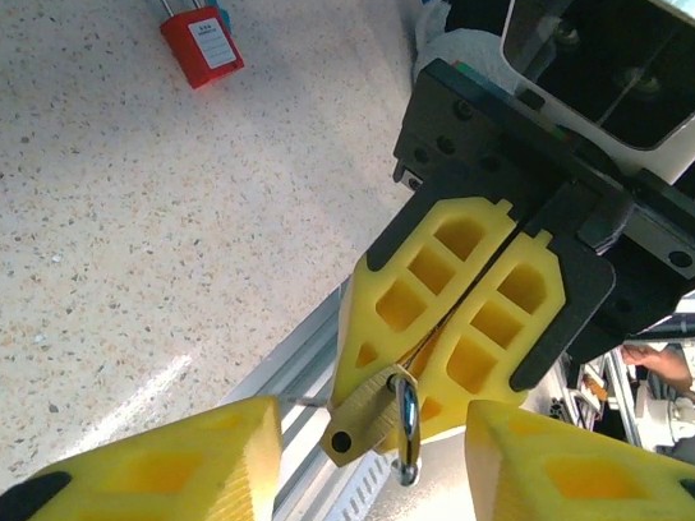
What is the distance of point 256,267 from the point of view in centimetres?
36.7

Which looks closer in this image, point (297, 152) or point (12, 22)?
point (12, 22)

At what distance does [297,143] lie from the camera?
41.7 cm

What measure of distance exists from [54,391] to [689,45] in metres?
0.289

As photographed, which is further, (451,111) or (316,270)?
(316,270)

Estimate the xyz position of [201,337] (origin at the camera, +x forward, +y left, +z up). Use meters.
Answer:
(0.324, 0.094, -0.049)

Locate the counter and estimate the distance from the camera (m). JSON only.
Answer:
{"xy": [72, 256], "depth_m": 0.269}

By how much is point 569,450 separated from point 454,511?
1.748 ft

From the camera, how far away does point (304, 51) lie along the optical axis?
1.441 ft

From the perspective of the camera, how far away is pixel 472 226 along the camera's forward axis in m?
0.126

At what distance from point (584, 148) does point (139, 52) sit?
0.285 m

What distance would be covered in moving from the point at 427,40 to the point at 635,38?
1.783ft

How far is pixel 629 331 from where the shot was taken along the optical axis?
6.15 inches

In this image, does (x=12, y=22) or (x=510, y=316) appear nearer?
(x=510, y=316)

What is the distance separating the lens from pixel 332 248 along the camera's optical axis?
43.7 cm

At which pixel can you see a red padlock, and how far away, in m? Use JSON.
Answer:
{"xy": [199, 46], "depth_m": 0.326}

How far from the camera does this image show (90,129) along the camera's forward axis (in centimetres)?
28.4

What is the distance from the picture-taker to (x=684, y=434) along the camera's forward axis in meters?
1.234

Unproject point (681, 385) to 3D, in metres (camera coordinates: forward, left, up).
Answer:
(1.208, -0.831, -0.310)
